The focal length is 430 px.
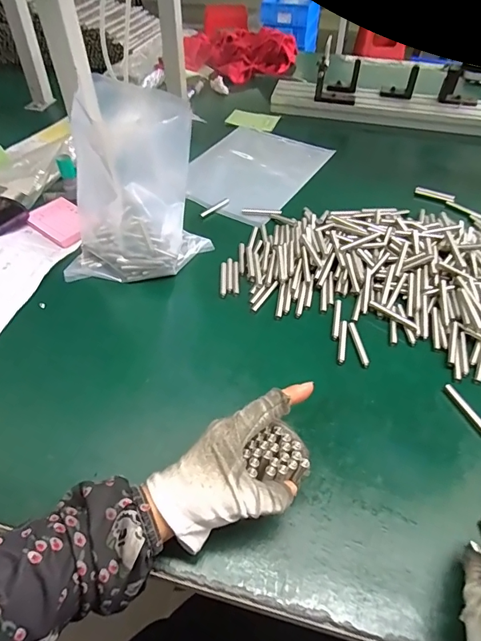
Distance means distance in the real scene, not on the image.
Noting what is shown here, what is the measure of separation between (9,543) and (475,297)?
1.633ft

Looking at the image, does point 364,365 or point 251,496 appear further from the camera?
point 364,365

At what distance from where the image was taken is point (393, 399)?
418 millimetres

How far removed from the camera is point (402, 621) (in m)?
0.295

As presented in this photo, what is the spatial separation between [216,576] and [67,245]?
449 mm

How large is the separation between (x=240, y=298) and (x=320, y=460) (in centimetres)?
21.7

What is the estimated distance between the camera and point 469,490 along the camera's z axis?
1.185 feet

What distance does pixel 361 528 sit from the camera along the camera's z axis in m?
0.337

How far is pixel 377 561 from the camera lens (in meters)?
0.321

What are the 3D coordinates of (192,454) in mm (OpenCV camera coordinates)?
(-36, 99, 315)

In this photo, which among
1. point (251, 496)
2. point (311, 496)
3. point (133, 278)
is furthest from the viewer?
point (133, 278)

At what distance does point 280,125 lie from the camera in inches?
34.11

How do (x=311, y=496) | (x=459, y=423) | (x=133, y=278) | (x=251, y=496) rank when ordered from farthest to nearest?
(x=133, y=278), (x=459, y=423), (x=311, y=496), (x=251, y=496)

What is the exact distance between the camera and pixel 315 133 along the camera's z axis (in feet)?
2.889

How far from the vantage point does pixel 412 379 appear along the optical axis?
1.425 ft

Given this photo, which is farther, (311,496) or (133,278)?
(133,278)

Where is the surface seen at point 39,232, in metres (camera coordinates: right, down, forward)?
(-0.292, -0.127, 0.618)

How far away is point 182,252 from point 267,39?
31.24 inches

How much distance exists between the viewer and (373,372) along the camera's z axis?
0.441m

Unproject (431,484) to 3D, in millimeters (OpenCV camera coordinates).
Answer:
(163, 140, 364)

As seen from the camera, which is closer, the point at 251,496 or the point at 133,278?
the point at 251,496

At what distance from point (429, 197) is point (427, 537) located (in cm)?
52.6

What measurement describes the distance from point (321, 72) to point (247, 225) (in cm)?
44.3
